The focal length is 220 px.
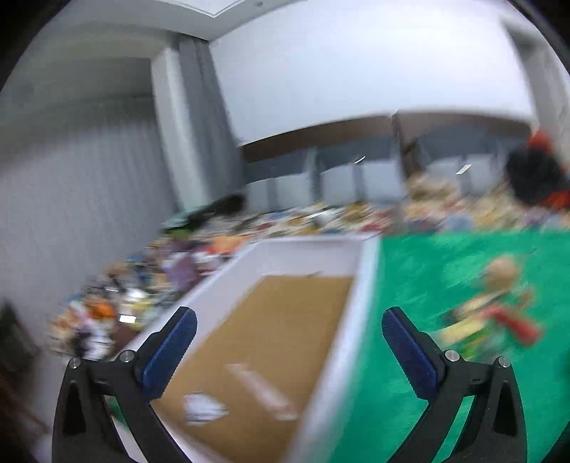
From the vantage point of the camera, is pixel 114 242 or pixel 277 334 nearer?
pixel 277 334

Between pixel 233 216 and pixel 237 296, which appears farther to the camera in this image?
pixel 233 216

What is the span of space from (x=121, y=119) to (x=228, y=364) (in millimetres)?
3348

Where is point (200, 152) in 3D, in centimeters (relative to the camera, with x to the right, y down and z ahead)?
(-73.7, -79.0, 164.8)

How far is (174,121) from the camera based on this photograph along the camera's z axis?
1.486 meters

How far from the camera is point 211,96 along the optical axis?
5.210ft

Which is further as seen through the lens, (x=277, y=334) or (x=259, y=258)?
(x=259, y=258)

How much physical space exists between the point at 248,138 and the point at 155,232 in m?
1.870

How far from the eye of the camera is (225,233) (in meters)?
1.356

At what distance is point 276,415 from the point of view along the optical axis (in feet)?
0.759

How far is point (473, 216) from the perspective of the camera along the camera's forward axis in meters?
0.766

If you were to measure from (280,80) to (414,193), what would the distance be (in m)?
1.346

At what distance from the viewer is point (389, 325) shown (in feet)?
0.321

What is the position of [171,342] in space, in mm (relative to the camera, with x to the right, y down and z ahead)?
(-50, 41, 79)

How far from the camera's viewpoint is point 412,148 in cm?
120.5

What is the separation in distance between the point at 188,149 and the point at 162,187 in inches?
57.69

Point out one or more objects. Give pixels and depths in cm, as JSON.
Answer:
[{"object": "long pale packet", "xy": [260, 390], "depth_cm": 27.5}, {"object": "white box", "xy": [356, 306], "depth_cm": 27.0}, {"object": "small white packet", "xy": [203, 410], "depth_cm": 24.5}]

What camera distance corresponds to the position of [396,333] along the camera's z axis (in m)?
0.090
